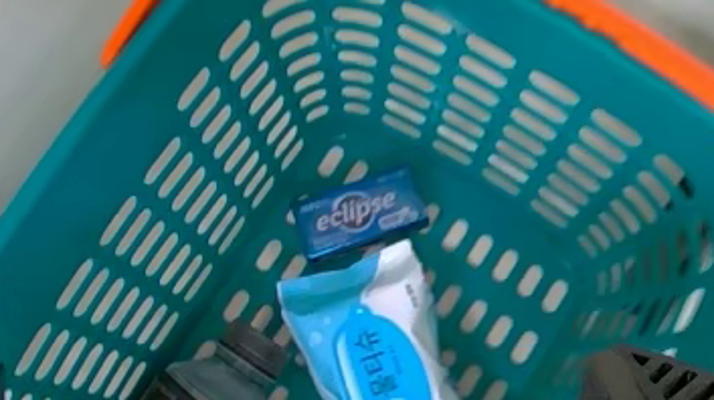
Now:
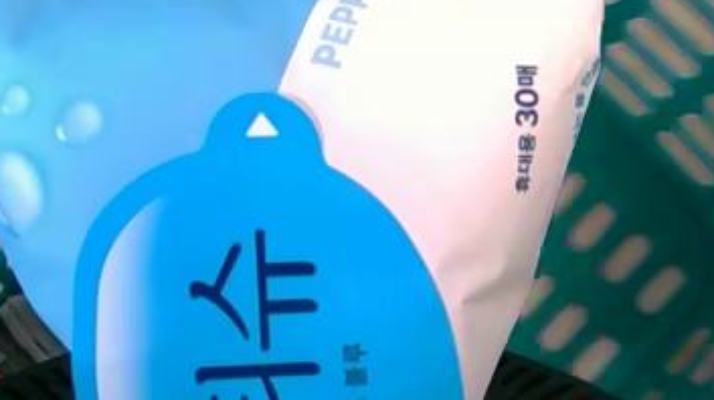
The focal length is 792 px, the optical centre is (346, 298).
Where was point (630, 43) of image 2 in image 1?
[496, 154]
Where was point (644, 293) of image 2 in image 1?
[545, 301]
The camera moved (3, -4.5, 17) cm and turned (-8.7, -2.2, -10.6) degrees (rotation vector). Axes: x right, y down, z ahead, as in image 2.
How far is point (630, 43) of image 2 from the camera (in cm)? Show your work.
Same point in image 1: (496, 154)
Lens distortion: small
Without the rotation = (496, 154) rotated by (8.7, 2.2, 10.6) degrees = (571, 59)
Shift in x = 571 - 630 = -59 px
Pixels from centre = 571 - 346 = 225 px
Depth = (focal length · move right - pixels from centre · move ahead) / shift = (792 · 3 - 225 · 17) / (-59) = (2376 - 3825) / (-59) = -1449 / (-59) = 24.6 cm
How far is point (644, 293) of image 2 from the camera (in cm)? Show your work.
Same point in image 1: (545, 301)
Lens distortion: small
Without the rotation = (545, 301) rotated by (8.7, 2.2, 10.6) degrees = (586, 220)
Shift in y = 220 - 293 = -73 px
Pixels from centre = 220 - 298 = -78 px
Depth = (focal length · move down - pixels from centre · move ahead) / shift = (792 · (-4.5) - (-78) · 17) / (-73) = (-3564 - (-1326)) / (-73) = -2238 / (-73) = 30.7 cm
